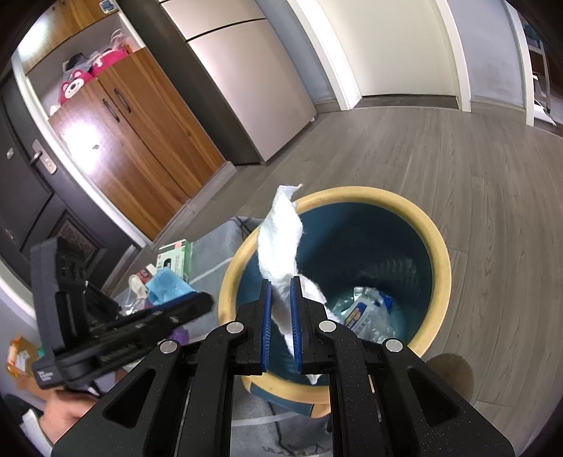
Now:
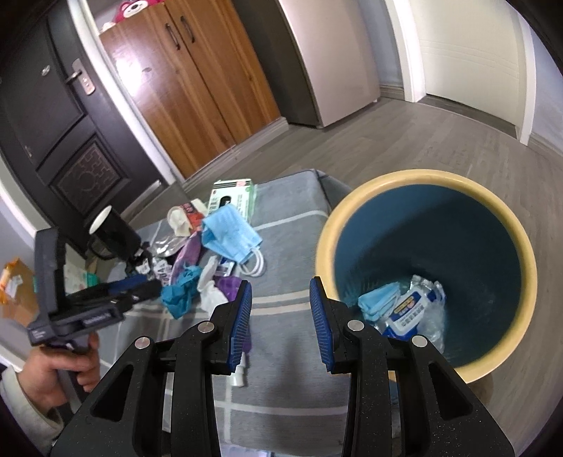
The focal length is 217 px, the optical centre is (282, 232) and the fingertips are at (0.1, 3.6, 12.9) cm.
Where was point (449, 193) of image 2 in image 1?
[356, 206]
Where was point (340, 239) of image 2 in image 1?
[241, 281]
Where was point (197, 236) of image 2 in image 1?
[148, 297]
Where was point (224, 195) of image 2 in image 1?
[166, 258]
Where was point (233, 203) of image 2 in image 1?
[173, 263]
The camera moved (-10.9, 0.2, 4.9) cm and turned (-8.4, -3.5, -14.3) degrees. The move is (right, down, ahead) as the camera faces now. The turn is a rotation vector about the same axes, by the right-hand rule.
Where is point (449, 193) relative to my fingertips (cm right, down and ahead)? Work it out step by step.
Same point in image 1: (356, 206)
Lens distortion: too large to triangulate
Depth by eye ≈ 22.4 cm
Right of the camera ≈ 22.4 cm
Down from the camera ≈ -5.2 cm
From the fingertips = (right, down, depth) − fingertips = (22.4, -5.2, 22.4) − (0.1, 3.6, 12.9) = (22.3, -8.8, 9.5) cm
Would closing now pinch that exact spot? no
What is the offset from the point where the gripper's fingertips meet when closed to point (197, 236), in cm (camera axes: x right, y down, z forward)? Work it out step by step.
Same point in image 1: (148, 297)
Lens distortion: too large to triangulate
Depth by eye ≈ 31.2 cm
Right of the camera ≈ -12.9 cm
Down from the camera ≈ 0.6 cm
From the fingertips = (right, down, depth) − fingertips = (-12.9, 0.6, 31.2) − (0.1, 3.6, 12.9) = (-13.0, -3.0, 18.3) cm
Would closing now pinch that exact spot? no
